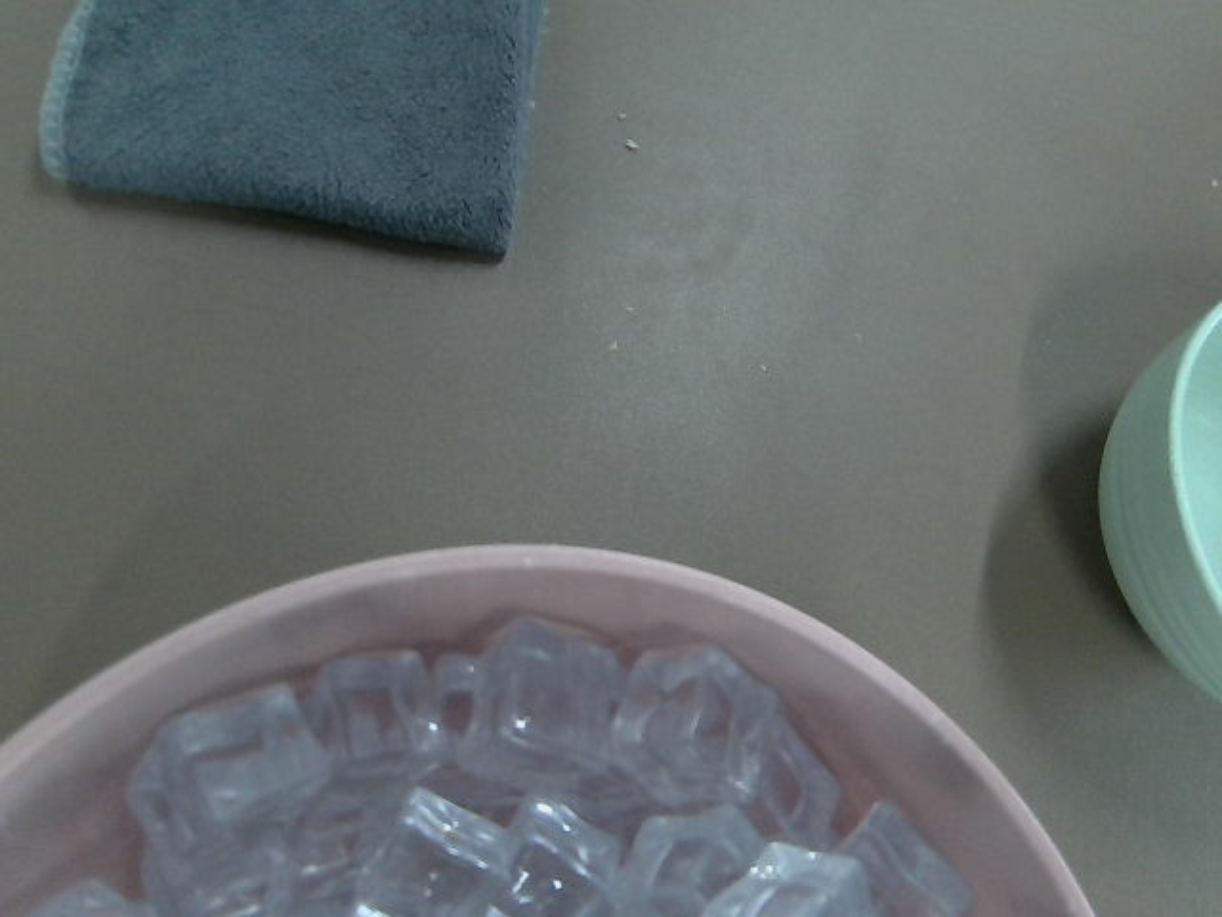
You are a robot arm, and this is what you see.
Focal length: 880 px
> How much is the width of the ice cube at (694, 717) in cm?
2.7 cm
